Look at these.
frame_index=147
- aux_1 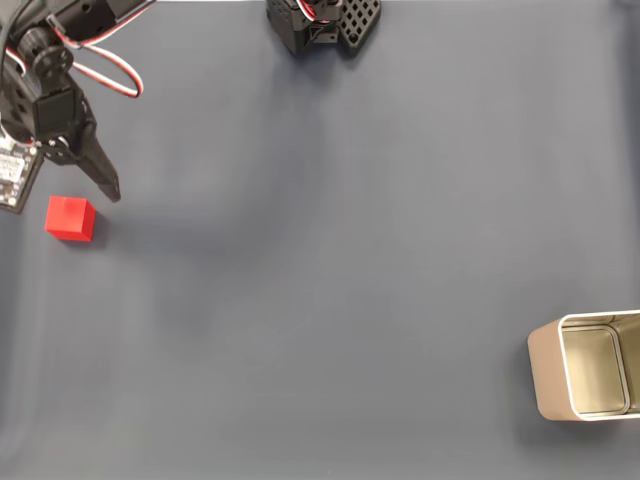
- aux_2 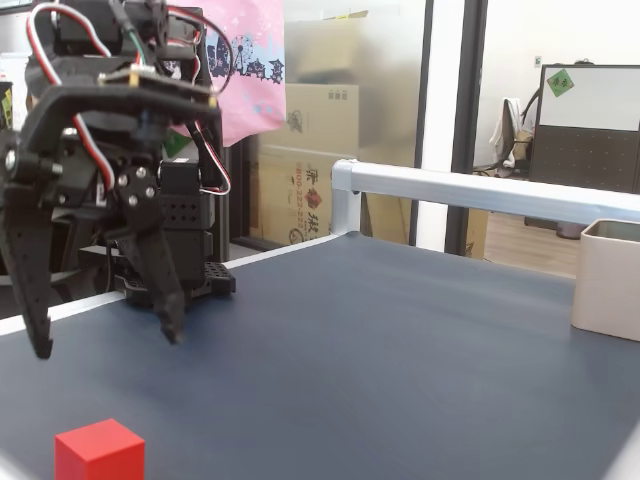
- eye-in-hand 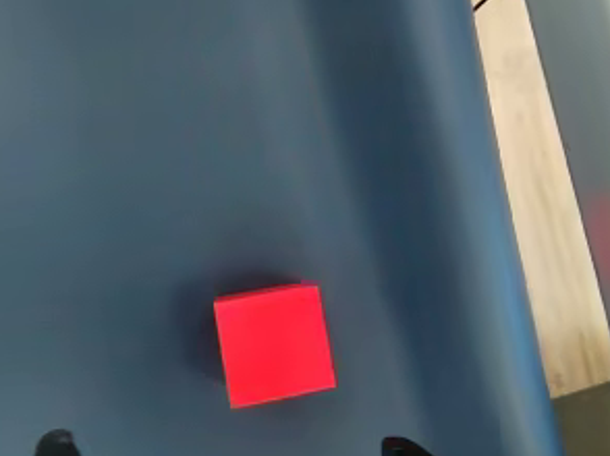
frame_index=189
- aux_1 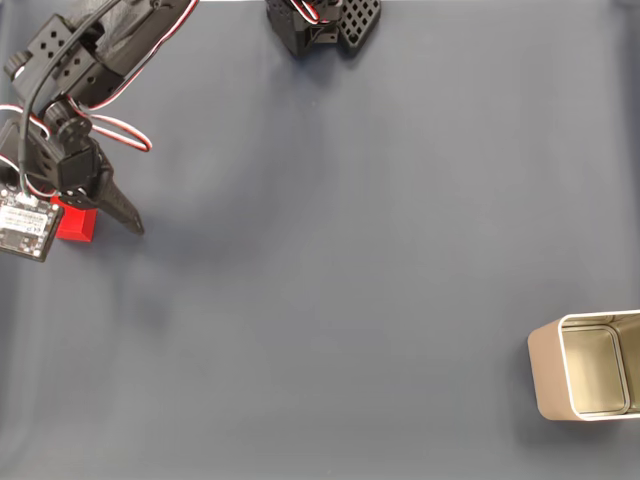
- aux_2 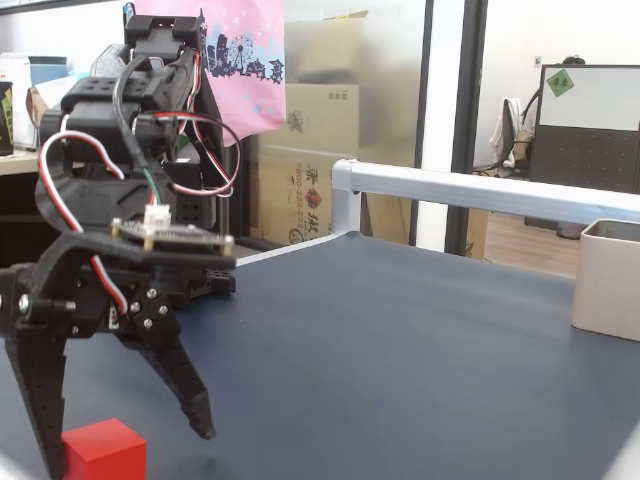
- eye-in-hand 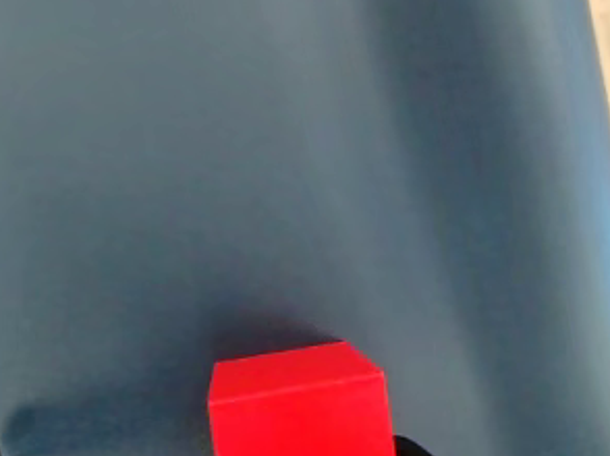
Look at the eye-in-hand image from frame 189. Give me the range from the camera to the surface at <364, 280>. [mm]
The depth of the surface at <364, 280> is 146 millimetres.
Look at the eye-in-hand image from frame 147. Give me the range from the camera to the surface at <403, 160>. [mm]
The distance from the camera to the surface at <403, 160> is 208 millimetres.
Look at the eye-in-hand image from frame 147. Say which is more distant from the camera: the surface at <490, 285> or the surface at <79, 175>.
Of the surface at <490, 285> and the surface at <79, 175>, the more remote from the camera is the surface at <490, 285>.
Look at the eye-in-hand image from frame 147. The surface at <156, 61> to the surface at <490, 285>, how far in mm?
distance from the surface at <156, 61> to the surface at <490, 285> is roughly 159 millimetres
